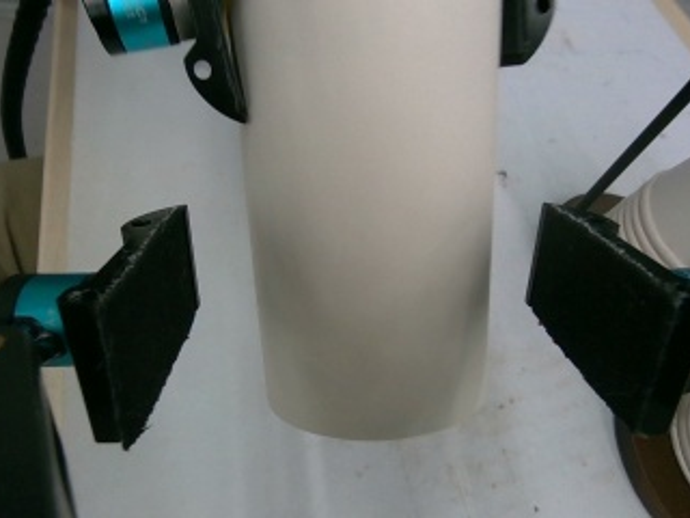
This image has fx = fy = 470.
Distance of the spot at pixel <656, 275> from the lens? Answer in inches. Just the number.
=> 2.5
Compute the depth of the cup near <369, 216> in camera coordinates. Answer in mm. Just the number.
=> 91
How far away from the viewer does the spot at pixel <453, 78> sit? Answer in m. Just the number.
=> 0.090
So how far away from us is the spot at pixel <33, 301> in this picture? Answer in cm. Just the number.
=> 6.8
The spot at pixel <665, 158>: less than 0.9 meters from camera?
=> yes
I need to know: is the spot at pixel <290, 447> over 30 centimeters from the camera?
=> no
